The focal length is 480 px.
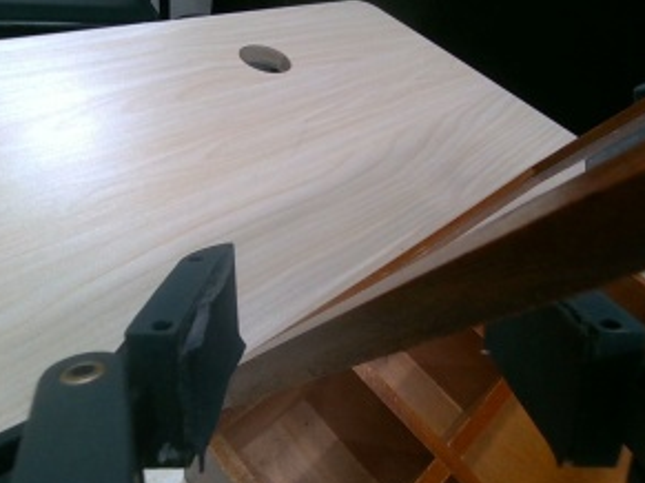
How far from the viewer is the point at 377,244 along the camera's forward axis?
322 mm

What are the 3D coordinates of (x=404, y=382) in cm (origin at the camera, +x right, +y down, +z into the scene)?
(4.4, 7.5, 25.6)

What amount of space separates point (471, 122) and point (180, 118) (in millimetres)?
284

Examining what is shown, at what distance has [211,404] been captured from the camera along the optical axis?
86 mm

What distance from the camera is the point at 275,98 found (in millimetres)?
410

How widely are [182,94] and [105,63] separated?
6.5cm

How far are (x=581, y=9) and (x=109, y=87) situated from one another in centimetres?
73.3

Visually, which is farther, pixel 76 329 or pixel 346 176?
pixel 346 176

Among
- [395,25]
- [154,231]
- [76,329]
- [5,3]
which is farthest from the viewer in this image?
[5,3]

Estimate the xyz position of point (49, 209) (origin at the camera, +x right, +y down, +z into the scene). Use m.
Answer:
(-0.152, -0.018, 0.266)

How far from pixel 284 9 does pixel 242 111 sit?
0.227 meters

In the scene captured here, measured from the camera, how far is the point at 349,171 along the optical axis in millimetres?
368

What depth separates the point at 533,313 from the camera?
8.2 centimetres

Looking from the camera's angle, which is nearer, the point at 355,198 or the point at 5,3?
the point at 355,198

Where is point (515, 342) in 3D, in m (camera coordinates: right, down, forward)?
(0.035, 0.018, 0.088)

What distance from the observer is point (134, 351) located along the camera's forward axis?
0.232 ft

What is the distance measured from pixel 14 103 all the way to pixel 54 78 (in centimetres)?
4.0

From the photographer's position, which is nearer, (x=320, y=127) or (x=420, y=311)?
(x=420, y=311)

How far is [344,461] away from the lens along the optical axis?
0.706ft

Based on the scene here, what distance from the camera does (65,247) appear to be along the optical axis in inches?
9.91

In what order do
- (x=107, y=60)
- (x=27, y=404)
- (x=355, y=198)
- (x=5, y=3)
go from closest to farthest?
(x=27, y=404)
(x=355, y=198)
(x=107, y=60)
(x=5, y=3)

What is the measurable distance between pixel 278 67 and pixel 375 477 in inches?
14.25

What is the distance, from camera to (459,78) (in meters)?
0.550
